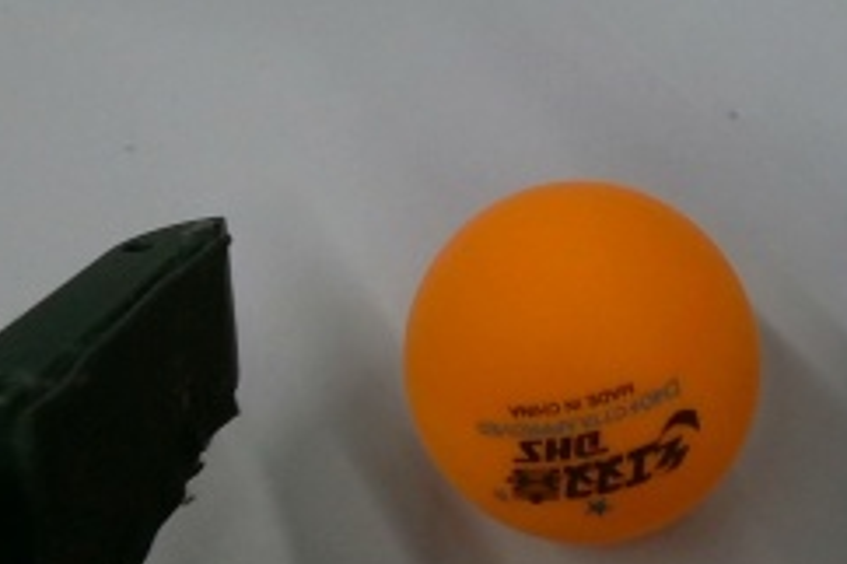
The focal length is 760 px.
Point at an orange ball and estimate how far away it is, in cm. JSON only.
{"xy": [582, 359], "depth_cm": 7.2}
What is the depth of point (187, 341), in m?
0.066
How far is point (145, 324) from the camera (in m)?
0.059
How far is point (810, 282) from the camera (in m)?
0.114
